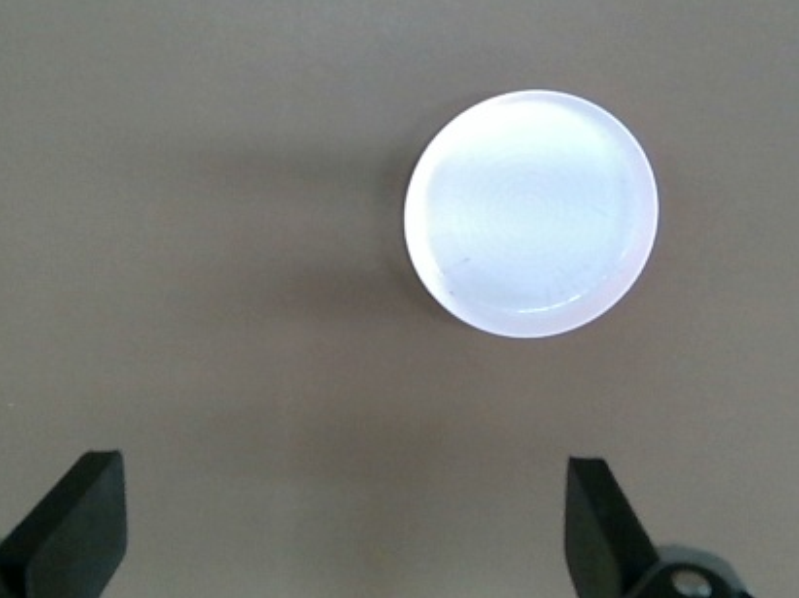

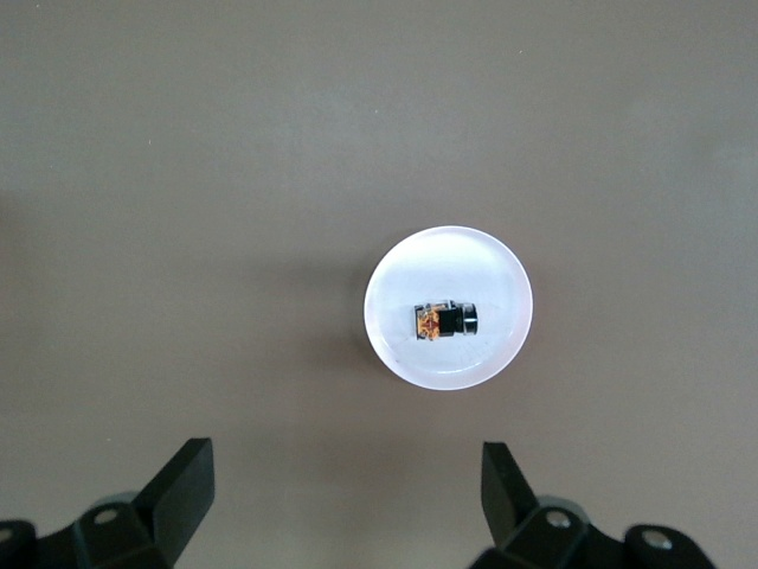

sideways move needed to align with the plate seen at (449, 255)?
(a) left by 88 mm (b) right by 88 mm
(b) right by 88 mm
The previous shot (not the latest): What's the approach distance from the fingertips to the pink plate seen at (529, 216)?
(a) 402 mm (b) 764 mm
(a) 402 mm
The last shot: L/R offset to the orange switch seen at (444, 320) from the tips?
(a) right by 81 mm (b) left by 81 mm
(a) right by 81 mm
